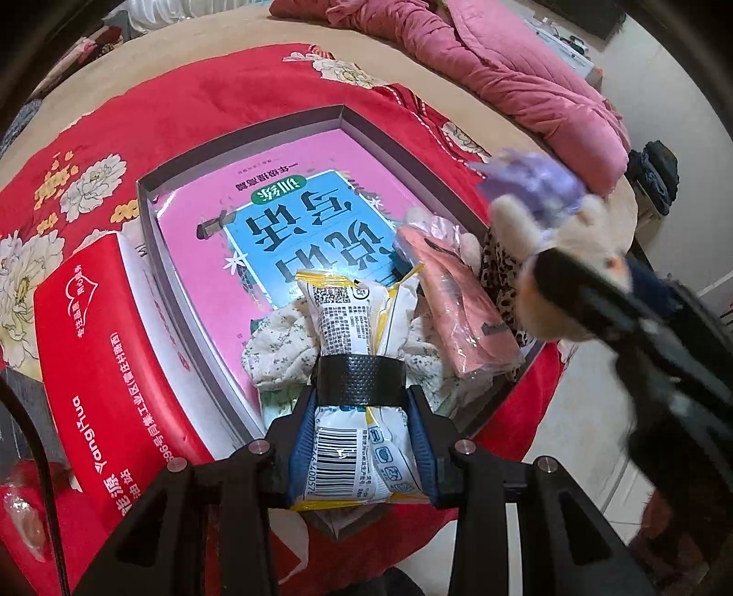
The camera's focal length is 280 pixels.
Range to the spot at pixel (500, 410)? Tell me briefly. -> It's 19.1cm away.
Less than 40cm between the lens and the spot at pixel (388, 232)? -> Yes
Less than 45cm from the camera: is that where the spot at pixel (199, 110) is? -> Yes
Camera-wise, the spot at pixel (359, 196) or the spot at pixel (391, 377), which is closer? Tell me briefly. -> Should be the spot at pixel (391, 377).
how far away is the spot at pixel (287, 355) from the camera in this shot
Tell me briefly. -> It's roughly 11.9cm from the lens.
